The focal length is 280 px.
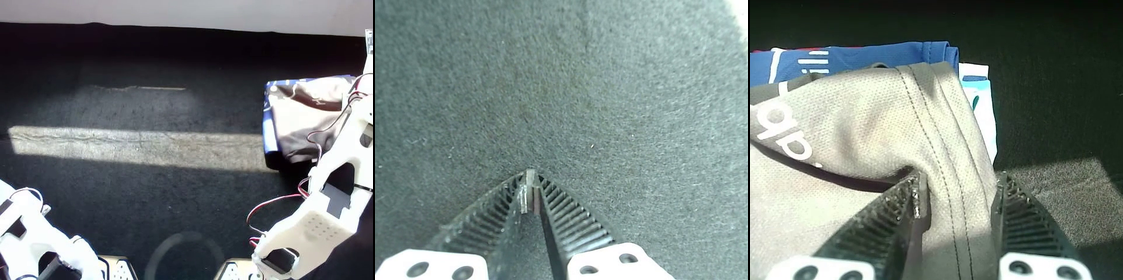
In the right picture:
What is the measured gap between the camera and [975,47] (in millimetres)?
285

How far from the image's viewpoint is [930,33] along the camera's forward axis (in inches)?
10.81

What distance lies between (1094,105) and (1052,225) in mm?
264

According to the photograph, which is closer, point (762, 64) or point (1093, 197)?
point (762, 64)

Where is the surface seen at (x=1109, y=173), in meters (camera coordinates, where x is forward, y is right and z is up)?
(0.307, 0.189, -0.036)

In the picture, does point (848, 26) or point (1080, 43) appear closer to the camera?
point (848, 26)

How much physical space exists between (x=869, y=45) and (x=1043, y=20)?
0.637 feet

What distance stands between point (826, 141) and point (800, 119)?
1.5 centimetres

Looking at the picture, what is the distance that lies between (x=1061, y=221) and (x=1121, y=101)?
0.519ft

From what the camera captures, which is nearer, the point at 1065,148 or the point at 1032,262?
the point at 1032,262

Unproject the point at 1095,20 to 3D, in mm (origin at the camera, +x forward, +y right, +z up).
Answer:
(328, 188, 141)

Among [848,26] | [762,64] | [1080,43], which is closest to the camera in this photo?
[762,64]

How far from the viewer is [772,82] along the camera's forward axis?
18.2cm

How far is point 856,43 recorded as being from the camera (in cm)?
25.3

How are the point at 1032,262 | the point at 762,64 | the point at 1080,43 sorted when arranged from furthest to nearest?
1. the point at 1080,43
2. the point at 762,64
3. the point at 1032,262

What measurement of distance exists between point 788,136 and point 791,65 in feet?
0.25

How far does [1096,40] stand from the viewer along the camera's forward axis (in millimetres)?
325

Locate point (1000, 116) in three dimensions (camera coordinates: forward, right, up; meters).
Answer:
(0.284, 0.066, 0.024)

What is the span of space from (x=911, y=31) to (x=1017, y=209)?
21.7 cm

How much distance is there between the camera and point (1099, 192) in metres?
0.30

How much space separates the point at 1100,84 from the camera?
1.045 feet

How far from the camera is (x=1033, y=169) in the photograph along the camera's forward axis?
0.28 metres

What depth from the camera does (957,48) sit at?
191mm
